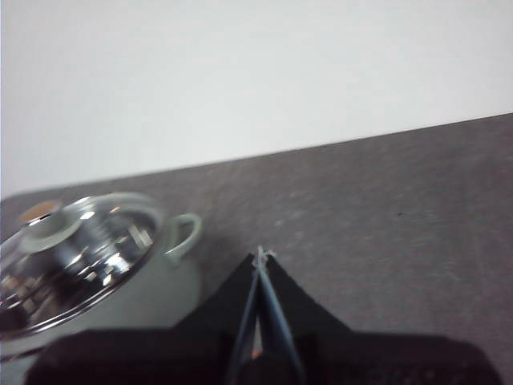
**Fingertips: closer than 8 in to the pot near column 97, row 262?**
No

**left/right distance from the fingertips to the lid near column 72, row 252**
Left 9.7 in

**tcp to the lid near column 72, row 252 along the approach axis, how far**
Around 12.0 in

